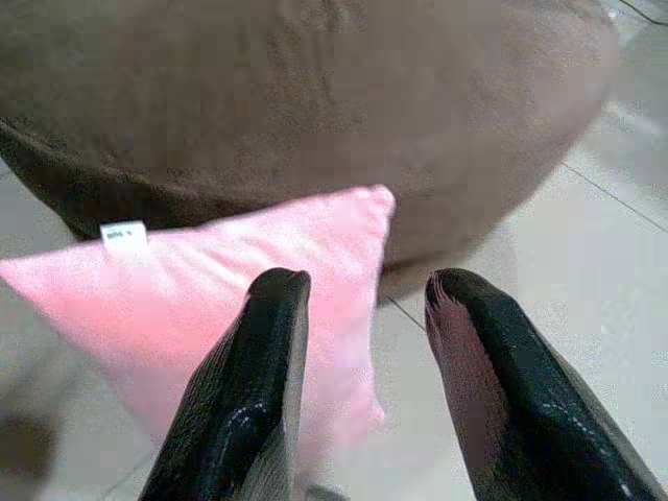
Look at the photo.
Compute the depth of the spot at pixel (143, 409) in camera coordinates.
0.343 m.

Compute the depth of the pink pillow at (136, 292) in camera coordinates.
0.284 m.

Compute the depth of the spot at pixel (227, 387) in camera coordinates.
0.061 m.

